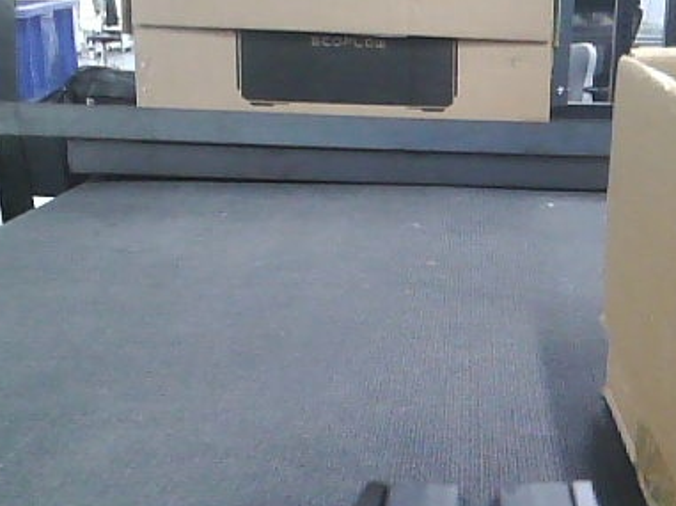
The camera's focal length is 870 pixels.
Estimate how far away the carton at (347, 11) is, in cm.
96.0
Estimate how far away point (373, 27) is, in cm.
98.3
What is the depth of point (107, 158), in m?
1.026
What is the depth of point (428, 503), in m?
0.093
